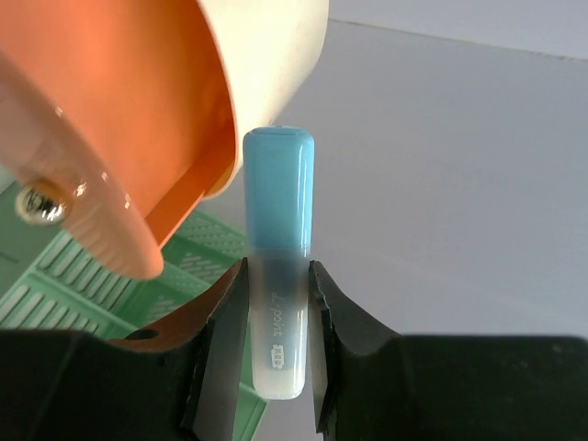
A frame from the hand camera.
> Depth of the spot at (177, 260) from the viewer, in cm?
Roughly 58.1 centimeters
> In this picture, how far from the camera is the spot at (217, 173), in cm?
Roughly 29.5 centimeters
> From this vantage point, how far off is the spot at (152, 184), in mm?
Roughly 270 millimeters
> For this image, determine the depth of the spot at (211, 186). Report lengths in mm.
Roughly 291 millimeters
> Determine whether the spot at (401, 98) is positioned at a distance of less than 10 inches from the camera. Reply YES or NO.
NO
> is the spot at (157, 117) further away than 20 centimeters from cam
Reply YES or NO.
YES
